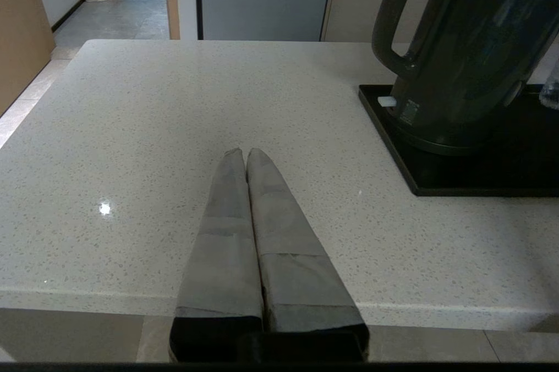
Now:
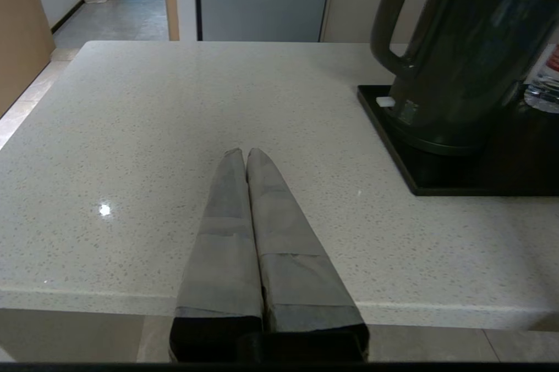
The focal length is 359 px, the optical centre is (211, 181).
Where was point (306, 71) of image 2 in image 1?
[307, 70]
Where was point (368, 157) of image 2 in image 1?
[370, 157]
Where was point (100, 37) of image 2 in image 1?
[101, 35]
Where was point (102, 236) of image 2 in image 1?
[102, 235]
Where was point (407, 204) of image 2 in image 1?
[408, 204]
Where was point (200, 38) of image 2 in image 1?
[201, 37]
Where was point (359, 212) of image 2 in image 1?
[360, 213]
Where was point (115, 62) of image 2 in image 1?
[115, 61]
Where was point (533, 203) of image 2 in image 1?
[535, 204]
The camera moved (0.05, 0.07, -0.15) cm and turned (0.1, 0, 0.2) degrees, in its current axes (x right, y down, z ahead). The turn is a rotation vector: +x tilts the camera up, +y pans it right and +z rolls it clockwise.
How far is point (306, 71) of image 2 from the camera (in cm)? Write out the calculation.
Match in image 1: (307, 70)
Lens distortion: small
Without the rotation = (307, 70) rotated by (-0.1, 0, -0.2) degrees = (307, 70)
Parallax in x = 307 - 306 = 1 px, too small to triangulate
Depth by eye: about 62.2 cm
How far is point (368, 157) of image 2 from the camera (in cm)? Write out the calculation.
Match in image 1: (370, 157)
Lens distortion: small
Without the rotation = (370, 157) rotated by (-0.1, 0, -0.2) degrees = (370, 157)
Parallax in x = 370 - 368 = 2 px, too small to triangulate
Depth by eye: about 45.7 cm
